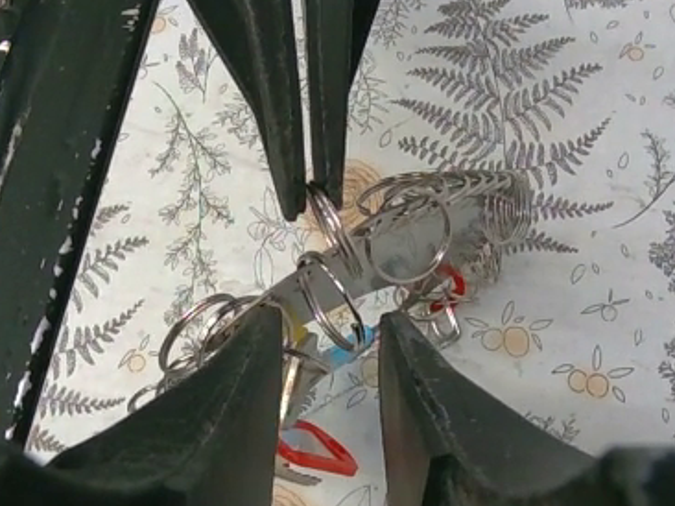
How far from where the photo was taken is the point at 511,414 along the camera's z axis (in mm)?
93

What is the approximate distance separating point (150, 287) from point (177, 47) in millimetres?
125

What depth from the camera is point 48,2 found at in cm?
37.1

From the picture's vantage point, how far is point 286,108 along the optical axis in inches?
5.26

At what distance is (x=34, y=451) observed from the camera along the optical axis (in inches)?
11.75

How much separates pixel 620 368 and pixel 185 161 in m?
0.21

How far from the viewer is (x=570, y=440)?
0.29 m

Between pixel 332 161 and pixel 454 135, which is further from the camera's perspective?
pixel 454 135

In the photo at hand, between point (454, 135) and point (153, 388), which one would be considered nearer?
point (153, 388)

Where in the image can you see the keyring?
[391,231]

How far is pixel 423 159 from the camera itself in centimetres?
33.2

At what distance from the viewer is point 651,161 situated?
32.6cm

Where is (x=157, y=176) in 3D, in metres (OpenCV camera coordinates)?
(-0.084, -0.036, 0.337)

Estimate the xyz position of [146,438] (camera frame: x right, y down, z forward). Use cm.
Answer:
(-2.2, 2.1, 8.2)

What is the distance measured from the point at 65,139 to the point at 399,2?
0.18m

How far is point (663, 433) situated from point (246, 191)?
0.667 ft

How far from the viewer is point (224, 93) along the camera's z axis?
350 millimetres

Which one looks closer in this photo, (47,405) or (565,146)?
(47,405)
